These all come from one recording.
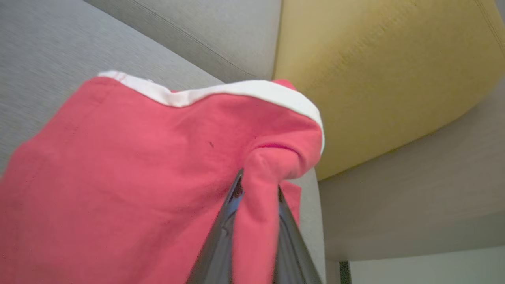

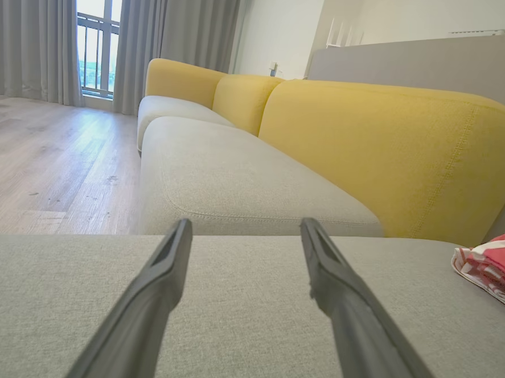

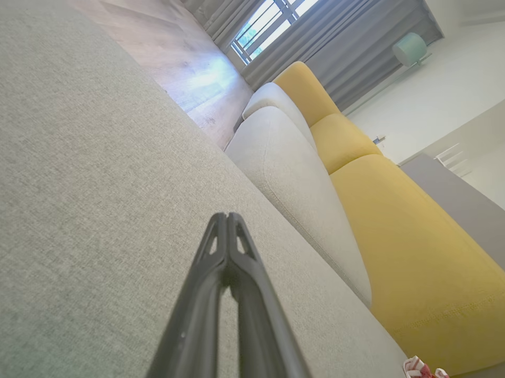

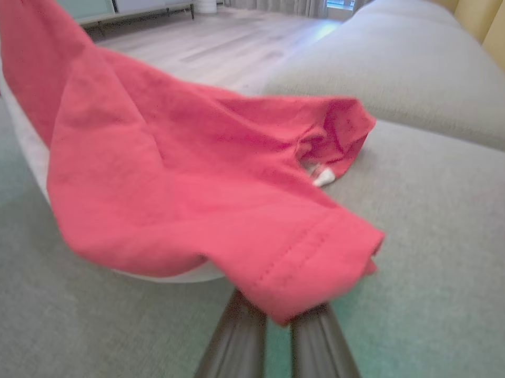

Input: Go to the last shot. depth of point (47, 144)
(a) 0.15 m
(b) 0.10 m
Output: (a)
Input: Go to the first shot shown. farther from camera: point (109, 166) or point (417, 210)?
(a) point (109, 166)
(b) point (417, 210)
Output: (b)
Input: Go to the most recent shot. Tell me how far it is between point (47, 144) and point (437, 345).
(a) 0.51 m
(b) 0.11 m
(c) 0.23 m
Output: (c)
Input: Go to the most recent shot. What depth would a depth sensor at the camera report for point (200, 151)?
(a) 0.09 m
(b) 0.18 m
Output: (b)
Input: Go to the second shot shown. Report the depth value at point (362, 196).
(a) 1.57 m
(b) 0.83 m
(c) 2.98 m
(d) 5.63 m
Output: (b)
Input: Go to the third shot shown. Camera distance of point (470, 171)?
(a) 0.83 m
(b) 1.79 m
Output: (b)
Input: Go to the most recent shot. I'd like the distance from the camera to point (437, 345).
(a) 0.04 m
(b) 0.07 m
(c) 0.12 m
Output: (c)
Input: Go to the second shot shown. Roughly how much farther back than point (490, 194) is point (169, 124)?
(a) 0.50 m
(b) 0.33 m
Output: (a)
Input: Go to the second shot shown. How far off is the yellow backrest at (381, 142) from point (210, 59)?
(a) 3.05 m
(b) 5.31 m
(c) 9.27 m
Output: (a)
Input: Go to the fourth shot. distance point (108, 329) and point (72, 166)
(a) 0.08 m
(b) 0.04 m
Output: (a)
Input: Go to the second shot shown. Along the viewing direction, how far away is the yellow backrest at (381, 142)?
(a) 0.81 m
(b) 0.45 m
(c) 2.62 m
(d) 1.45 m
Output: (a)
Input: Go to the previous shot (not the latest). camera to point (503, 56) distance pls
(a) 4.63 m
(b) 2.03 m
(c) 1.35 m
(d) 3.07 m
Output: (b)
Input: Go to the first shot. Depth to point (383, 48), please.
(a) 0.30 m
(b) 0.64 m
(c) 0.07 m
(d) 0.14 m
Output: (a)
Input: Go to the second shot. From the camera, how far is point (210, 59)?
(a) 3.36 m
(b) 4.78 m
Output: (a)
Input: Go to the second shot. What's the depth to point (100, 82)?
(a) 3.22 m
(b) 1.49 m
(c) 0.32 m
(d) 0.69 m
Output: (a)
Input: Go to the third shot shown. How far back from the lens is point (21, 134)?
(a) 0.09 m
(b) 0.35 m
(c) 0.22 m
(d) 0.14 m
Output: (d)
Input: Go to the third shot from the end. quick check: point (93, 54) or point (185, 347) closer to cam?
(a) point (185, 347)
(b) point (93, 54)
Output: (a)
